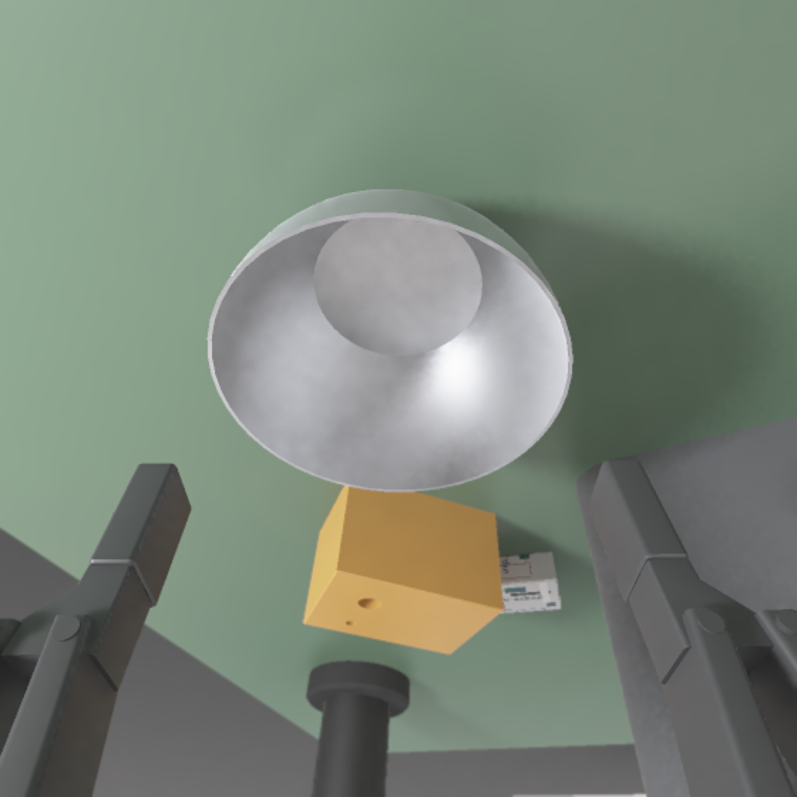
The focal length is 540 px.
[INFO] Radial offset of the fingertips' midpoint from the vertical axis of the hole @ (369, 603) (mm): 135
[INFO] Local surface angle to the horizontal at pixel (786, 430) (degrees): 90
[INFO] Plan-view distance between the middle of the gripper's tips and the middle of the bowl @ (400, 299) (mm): 7
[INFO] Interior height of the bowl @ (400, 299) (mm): 51
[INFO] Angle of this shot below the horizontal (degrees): 46
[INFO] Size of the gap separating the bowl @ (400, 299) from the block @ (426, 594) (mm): 61
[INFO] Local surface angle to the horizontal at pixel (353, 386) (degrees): 57
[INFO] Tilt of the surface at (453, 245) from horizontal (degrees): 0
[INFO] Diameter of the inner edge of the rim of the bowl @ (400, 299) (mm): 103
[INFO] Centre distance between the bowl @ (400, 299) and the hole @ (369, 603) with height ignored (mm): 141
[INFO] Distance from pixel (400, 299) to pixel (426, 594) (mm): 135
